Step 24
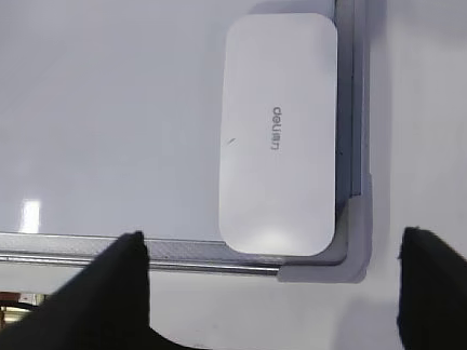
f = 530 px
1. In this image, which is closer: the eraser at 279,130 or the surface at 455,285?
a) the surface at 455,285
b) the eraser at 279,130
a) the surface at 455,285
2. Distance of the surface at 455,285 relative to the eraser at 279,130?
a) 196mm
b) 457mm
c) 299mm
a) 196mm
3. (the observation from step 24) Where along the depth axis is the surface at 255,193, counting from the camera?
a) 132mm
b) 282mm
b) 282mm
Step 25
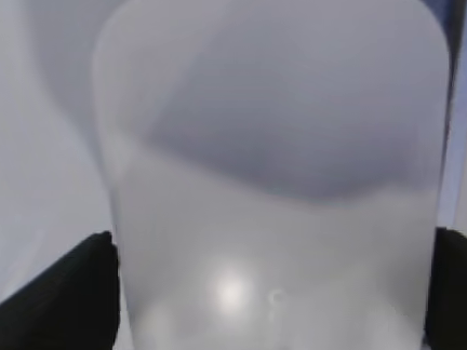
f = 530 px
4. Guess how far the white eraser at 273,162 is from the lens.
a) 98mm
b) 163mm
a) 98mm
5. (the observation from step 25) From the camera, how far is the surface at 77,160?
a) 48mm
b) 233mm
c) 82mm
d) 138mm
d) 138mm
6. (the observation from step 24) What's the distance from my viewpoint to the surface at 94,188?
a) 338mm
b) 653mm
a) 338mm
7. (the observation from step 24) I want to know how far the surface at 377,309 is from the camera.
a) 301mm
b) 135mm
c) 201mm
a) 301mm
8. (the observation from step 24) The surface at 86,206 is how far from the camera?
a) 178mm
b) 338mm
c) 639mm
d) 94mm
b) 338mm
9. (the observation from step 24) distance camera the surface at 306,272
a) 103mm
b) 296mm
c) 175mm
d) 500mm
b) 296mm
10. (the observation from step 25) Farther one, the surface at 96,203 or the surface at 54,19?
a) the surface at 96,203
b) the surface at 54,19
a) the surface at 96,203
